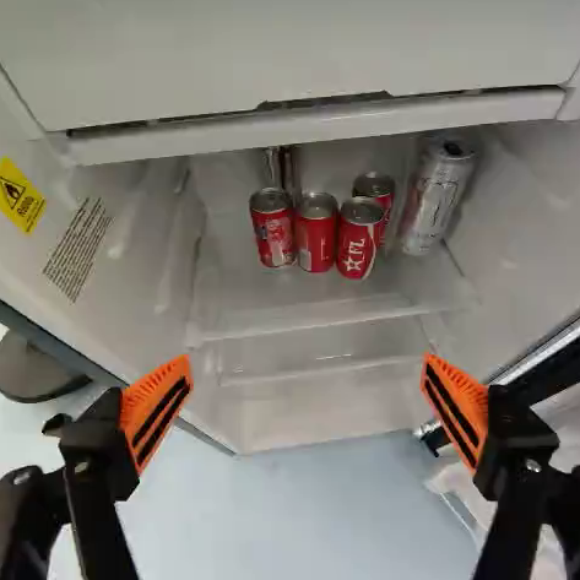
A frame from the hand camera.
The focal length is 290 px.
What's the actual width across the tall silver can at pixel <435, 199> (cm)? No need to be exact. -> 6 cm
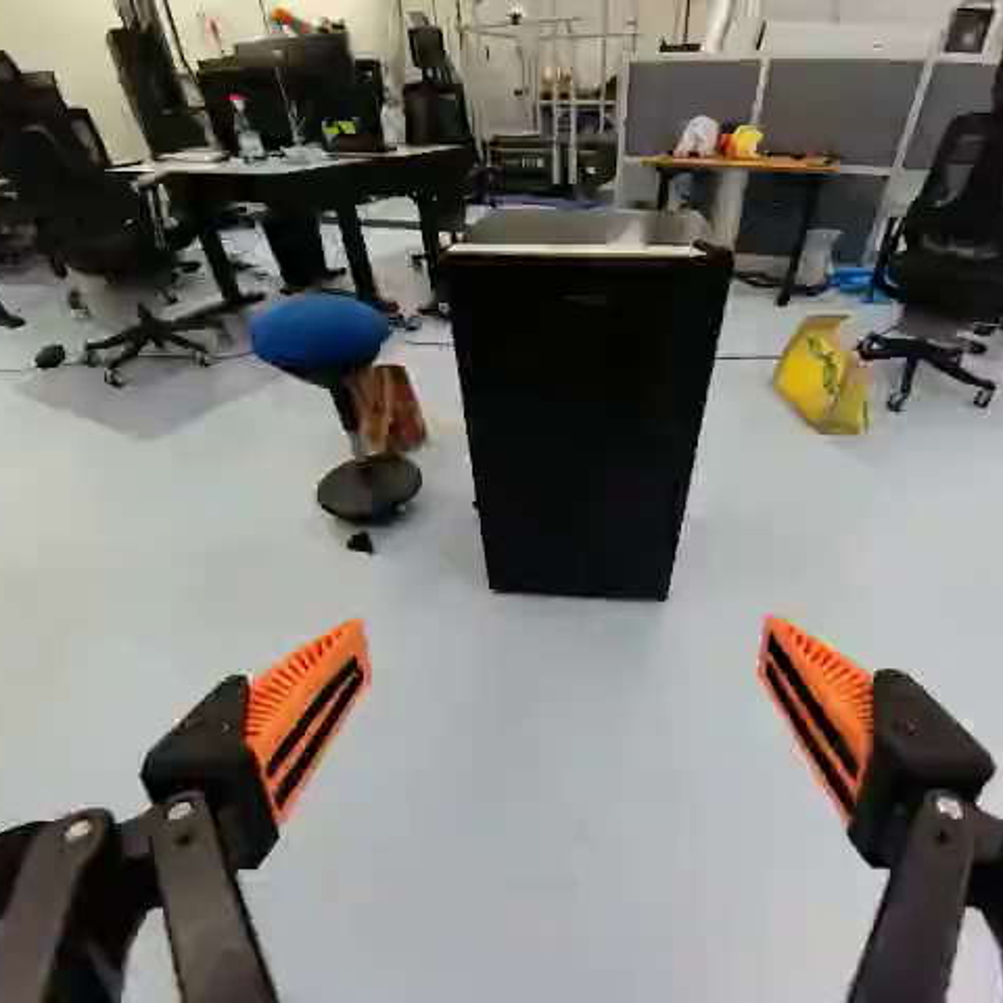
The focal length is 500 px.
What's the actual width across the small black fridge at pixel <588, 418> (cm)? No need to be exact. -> 44 cm
